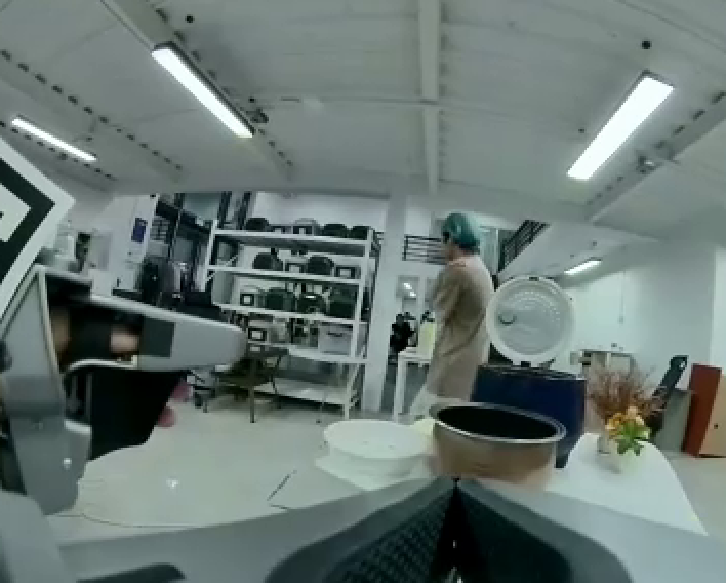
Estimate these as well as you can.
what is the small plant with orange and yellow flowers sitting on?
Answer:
it's on the white table, to the right of the dark blue cooker.
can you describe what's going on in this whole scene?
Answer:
it's a bright indoor workspace with a white ceiling, long strip lights and a white shelving unit full of dark items. a person with teal hair stands with their back mostly to the camera, beyond a white table that holds an open rice cooker, its pot and some flowers. parts of a gripper show at the left and bottom edges.
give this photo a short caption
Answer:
gripper's view of a cooker in a workshop
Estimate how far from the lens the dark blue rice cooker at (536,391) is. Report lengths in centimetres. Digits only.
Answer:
55
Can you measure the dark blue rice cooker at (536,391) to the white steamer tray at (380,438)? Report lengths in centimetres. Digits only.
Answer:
37
